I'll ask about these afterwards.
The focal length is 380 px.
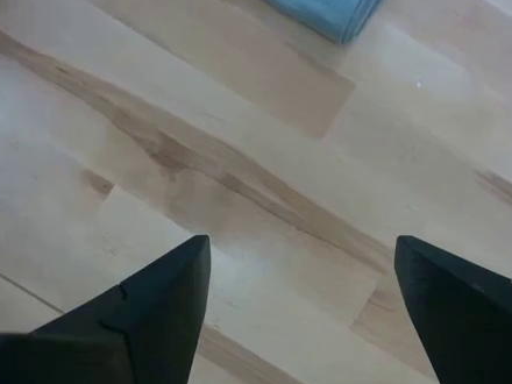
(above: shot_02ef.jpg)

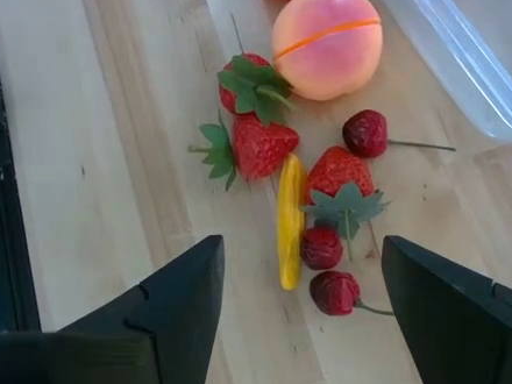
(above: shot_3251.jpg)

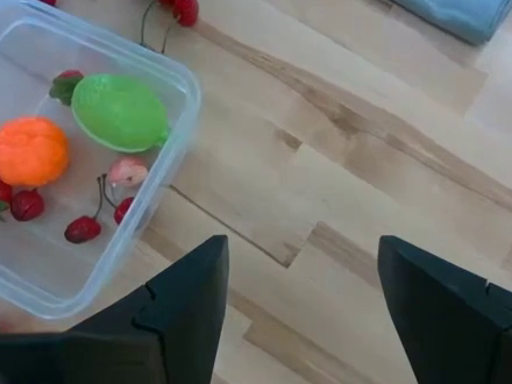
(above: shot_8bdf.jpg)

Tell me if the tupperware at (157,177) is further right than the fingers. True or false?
False
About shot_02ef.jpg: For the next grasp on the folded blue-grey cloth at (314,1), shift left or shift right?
Right
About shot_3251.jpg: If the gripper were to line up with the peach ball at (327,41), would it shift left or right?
Right
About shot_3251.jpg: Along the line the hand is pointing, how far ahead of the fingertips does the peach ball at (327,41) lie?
80mm
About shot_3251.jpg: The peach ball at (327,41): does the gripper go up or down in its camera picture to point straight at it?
Up
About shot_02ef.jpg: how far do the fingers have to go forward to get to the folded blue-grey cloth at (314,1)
148mm
